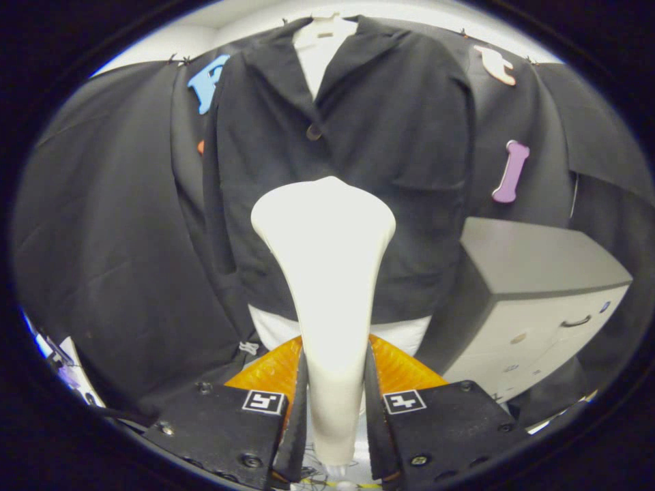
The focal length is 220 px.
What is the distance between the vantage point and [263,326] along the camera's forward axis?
366 millimetres

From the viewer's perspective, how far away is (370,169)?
23.1cm

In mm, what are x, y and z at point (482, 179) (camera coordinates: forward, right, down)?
(625, 563, -283)

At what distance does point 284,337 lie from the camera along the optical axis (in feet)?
1.149

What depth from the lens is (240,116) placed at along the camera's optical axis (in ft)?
0.714

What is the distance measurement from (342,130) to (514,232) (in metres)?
0.430

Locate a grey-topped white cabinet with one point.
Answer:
[539, 301]

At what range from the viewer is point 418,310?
0.293 metres

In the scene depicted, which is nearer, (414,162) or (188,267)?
(414,162)

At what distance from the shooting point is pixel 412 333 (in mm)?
316

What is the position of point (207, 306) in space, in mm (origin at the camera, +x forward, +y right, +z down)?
(978, -627, 358)

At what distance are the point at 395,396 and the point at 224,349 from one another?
4.451 ft

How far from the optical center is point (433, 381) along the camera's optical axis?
7.3 cm

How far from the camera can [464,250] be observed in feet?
1.021

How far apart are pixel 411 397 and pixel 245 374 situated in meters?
0.077

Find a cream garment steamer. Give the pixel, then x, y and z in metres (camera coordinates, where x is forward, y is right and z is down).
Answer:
(327, 273), at (0.124, 0.000, 0.018)

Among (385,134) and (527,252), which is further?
(527,252)

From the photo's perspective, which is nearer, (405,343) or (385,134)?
(385,134)

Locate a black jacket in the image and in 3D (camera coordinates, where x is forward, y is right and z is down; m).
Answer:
[387, 136], at (0.215, 0.067, -0.145)

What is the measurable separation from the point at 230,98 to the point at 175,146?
79.6 centimetres
